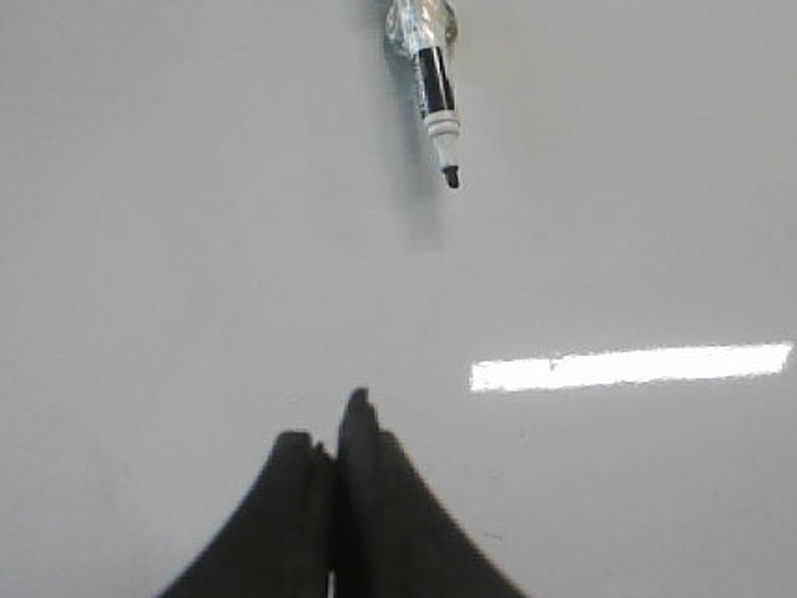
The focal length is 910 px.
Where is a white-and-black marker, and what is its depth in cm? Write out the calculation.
Location: (423, 30)
Edges: (390, 38), (455, 32)
Size in the image = √((455 − 390)² + (38 − 32)²) = 65 px
Real size ≈ 2.8 cm
Depth = focal length × real size / size in the image = 910 × 2.8 / 65 = 39.2 cm
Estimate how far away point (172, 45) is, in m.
0.41
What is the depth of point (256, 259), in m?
0.39
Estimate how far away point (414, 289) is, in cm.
37.8
